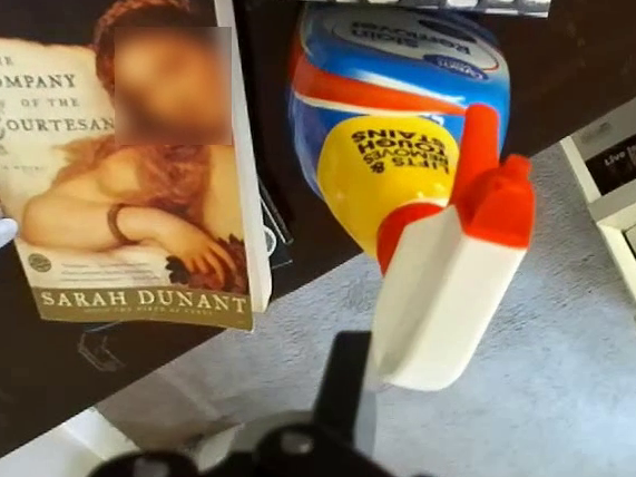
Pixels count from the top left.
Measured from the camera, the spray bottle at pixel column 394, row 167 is 30.1cm away.
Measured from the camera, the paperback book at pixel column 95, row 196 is 45.8cm away.
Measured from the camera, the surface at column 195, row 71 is 41.6cm away.
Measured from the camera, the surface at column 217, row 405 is 182.5cm away.
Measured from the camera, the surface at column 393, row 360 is 25.4cm away.
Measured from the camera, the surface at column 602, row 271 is 159.8cm away.
